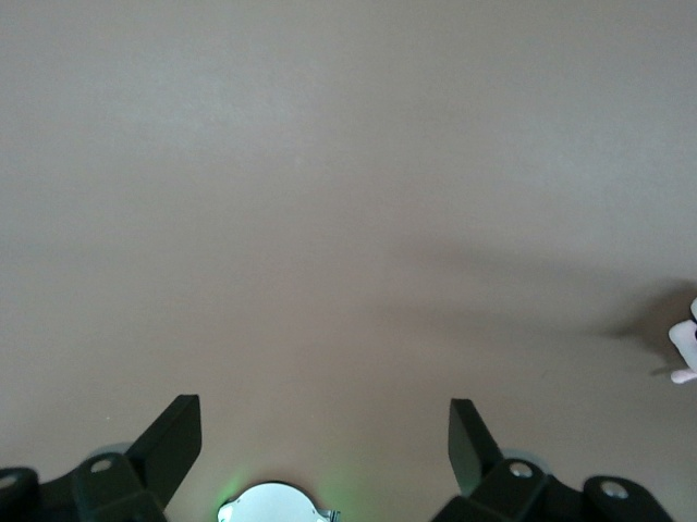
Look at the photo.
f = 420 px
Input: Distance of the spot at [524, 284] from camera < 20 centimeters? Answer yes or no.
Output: no
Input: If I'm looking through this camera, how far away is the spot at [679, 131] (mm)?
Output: Approximately 547 millimeters.
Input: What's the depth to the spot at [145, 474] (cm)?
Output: Maybe 11.5 centimeters.
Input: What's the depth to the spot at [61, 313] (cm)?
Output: I'd say 61.9 centimeters.
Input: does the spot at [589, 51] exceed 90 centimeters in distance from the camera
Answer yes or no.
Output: no
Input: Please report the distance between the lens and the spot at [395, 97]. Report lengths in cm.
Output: About 54.4 centimeters.
